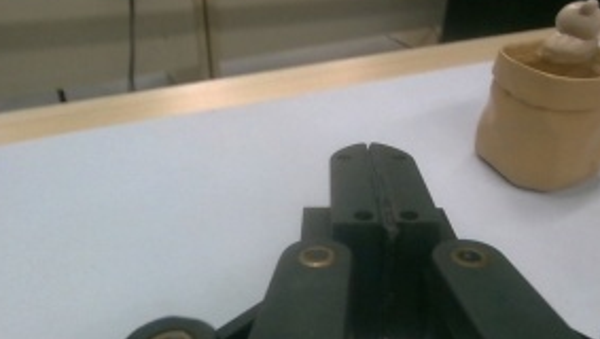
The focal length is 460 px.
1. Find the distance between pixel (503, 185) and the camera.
In this image, the depth of pixel (503, 185) is roughly 288 mm.
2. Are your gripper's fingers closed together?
Yes, they're closed.
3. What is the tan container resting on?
The white tabletop.
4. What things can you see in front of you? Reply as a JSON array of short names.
["tan soft-walled container", "pale rounded object", "white table surface with a wooden edge", "black gripper"]
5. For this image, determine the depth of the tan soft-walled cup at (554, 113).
Measured from the camera, the tan soft-walled cup at (554, 113) is 247 mm away.
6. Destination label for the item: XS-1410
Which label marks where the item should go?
XS-1410
